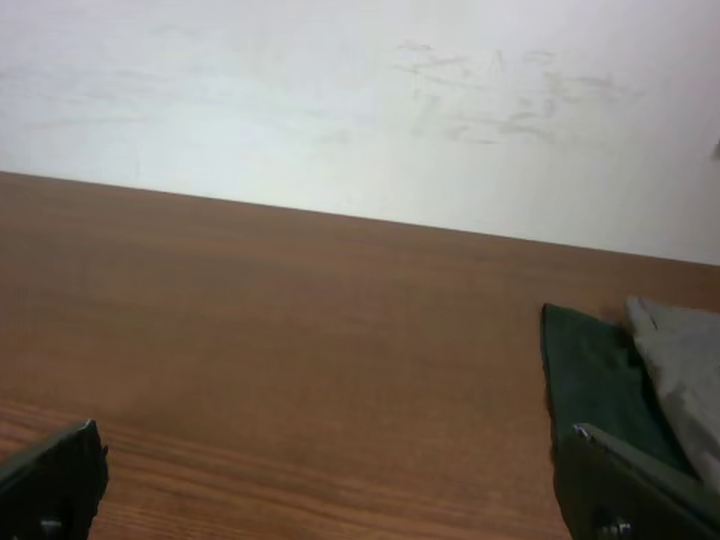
### how far is it the spot at pixel (x=267, y=234) to the spot at pixel (x=50, y=288)
a) 45.7 cm b) 32.3 cm c) 22.8 cm d) 64.7 cm
c) 22.8 cm

### Is the spot at pixel (x=50, y=288) farther from the camera than the spot at pixel (x=8, y=102)?
a) No b) Yes
a) No

### what depth is the spot at pixel (x=413, y=345) at
a) 71.2 cm b) 40.8 cm
b) 40.8 cm

### What's the camera's distance to the spot at pixel (x=267, y=234)?
a) 28.4 cm b) 55.8 cm c) 14.4 cm
b) 55.8 cm

### Ranking the spot at pixel (x=143, y=395) and the spot at pixel (x=312, y=327) by distance from the camera, which comes out farther?
a) the spot at pixel (x=143, y=395) b) the spot at pixel (x=312, y=327)
b) the spot at pixel (x=312, y=327)

### Would the spot at pixel (x=60, y=405) be more than 50 cm from the camera in this shot?
a) Yes b) No
b) No

### What's the straight distance from the spot at pixel (x=60, y=405) over to the spot at pixel (x=8, y=102)?
a) 49.1 cm b) 25.5 cm
a) 49.1 cm

